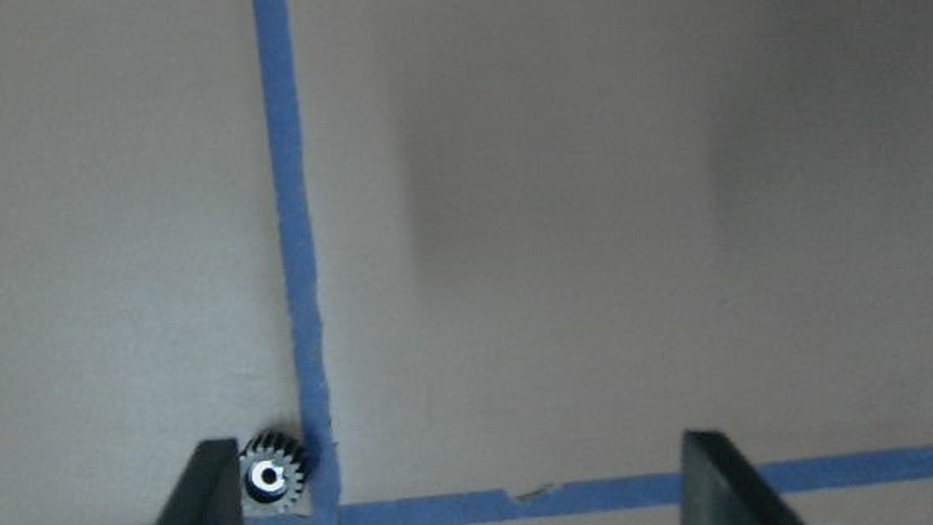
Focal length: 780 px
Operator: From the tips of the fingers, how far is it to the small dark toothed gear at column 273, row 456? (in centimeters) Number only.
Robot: 9.3
